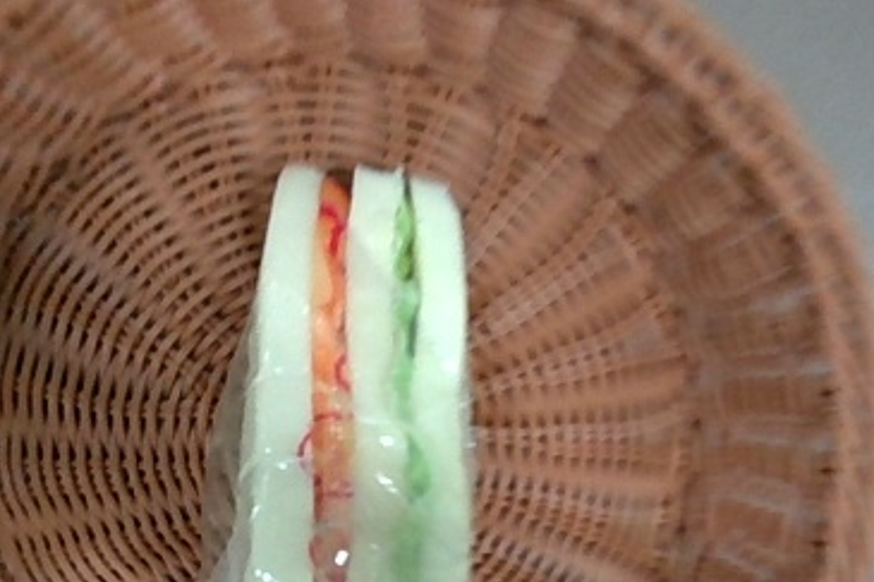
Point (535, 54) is 3.3 cm above the tabletop.
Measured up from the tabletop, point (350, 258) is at 6.2 cm.
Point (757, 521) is 3.5 cm above the tabletop.
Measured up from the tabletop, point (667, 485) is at 1.5 cm.
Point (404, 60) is 1.6 cm above the tabletop.
